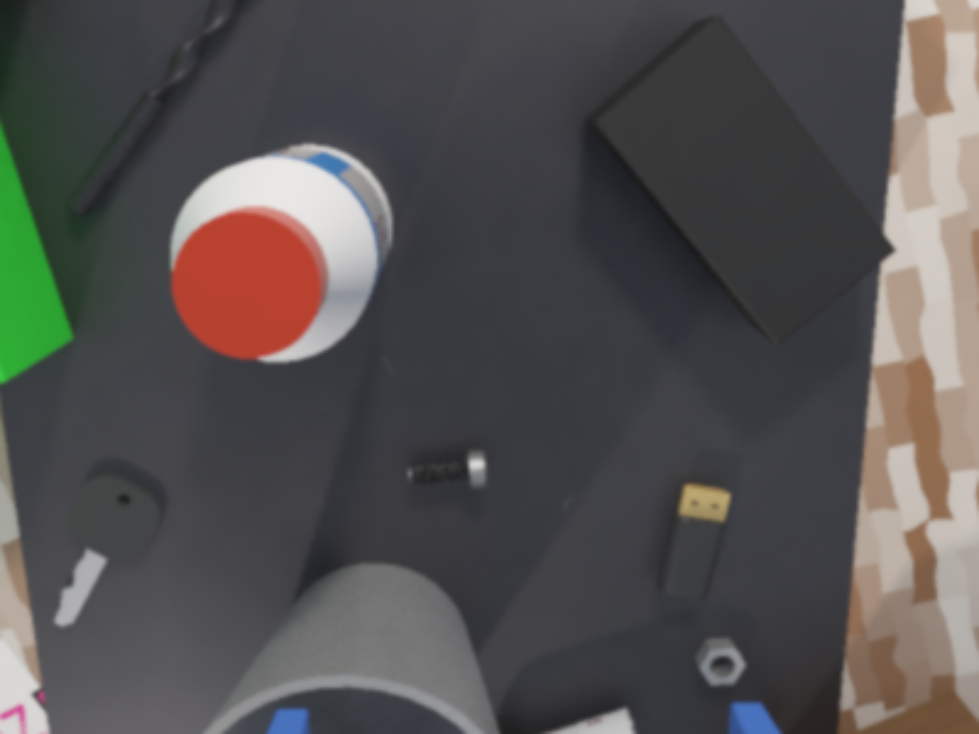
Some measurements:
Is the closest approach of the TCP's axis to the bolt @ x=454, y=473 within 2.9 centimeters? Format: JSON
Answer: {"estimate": true}
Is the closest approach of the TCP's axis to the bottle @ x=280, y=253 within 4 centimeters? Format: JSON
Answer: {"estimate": false}
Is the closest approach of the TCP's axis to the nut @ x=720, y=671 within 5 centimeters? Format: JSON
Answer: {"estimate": false}
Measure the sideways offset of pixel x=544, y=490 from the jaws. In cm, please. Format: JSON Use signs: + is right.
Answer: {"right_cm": 1.6}
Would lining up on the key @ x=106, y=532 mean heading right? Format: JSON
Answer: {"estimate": false}
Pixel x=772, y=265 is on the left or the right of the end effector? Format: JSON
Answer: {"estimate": "right"}
